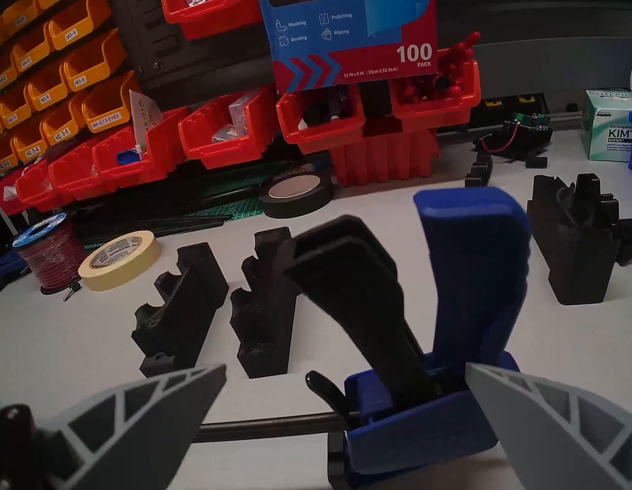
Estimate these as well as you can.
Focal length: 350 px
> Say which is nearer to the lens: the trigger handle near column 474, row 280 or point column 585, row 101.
the trigger handle near column 474, row 280
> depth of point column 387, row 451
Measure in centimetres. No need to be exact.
~13 centimetres
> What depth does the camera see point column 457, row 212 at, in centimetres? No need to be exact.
~9 centimetres
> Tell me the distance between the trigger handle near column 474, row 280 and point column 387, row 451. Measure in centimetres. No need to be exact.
~8 centimetres
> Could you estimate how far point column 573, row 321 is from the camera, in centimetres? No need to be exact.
~23 centimetres
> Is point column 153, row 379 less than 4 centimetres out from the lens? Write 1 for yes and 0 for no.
0
